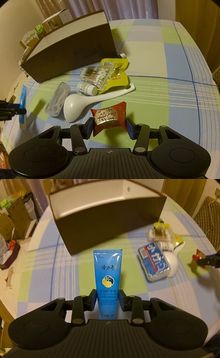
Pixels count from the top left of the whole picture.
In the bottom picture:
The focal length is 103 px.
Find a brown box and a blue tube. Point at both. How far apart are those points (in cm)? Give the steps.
Brown box: pixel (110, 224), depth ~ 23.9 cm
Blue tube: pixel (107, 274), depth ~ 12.6 cm
Difference in the image plane ~ 11.2 cm
Depth difference = 23.9 - 12.6 = 11.3 cm
Total distance = sqrt(difference in the image plane**2 + depth difference**2) = sqrt(11.2**2 + 11.3**2) = 15.9 cm
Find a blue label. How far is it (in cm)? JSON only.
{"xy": [153, 260], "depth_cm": 20.6}
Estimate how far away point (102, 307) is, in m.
0.138
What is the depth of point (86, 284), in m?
0.220
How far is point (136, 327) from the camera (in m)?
0.054
